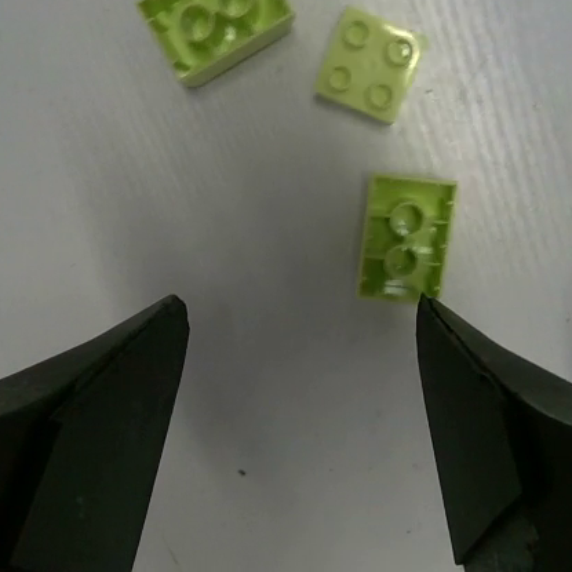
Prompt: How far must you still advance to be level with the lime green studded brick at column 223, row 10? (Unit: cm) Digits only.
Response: 10.0

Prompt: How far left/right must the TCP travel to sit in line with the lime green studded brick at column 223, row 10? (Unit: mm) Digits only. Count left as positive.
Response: 29

